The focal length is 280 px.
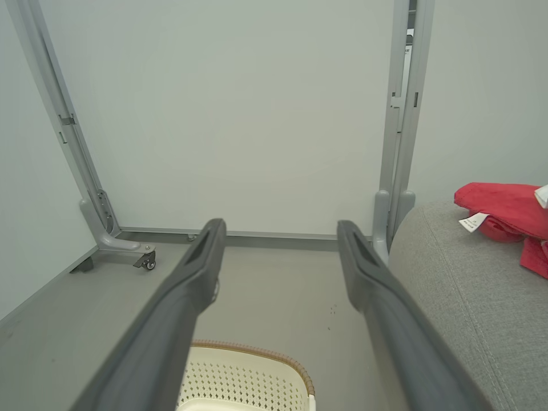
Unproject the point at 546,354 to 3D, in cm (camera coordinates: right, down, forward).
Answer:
(23.6, 13.0, 23.3)

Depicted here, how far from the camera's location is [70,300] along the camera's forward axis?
846 millimetres

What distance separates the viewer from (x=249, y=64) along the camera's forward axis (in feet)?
2.39

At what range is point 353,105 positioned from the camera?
0.73 metres

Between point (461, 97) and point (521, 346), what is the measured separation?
615 mm

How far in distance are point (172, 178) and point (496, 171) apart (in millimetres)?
947

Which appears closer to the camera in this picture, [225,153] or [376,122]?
[376,122]

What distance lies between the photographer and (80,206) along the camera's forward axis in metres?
0.88

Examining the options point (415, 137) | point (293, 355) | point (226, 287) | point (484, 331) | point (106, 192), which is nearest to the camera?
point (484, 331)

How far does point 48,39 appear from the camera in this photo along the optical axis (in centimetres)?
77.4

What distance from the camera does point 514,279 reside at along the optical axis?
12.17 inches

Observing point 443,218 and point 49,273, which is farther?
point 49,273

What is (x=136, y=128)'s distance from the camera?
87.0cm

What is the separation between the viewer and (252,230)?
3.157 feet

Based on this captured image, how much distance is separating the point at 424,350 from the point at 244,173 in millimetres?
829

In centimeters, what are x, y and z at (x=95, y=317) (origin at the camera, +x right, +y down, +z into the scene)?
(-50.6, 31.9, 77.3)

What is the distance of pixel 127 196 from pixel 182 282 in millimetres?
1053

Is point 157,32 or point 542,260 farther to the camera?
point 157,32

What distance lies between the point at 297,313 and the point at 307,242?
0.32m

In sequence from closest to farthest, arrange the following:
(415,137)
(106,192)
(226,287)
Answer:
(415,137) < (226,287) < (106,192)

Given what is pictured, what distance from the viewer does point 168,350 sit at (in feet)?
0.20

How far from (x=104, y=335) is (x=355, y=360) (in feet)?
2.08

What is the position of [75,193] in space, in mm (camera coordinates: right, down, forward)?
(-629, -37, 865)
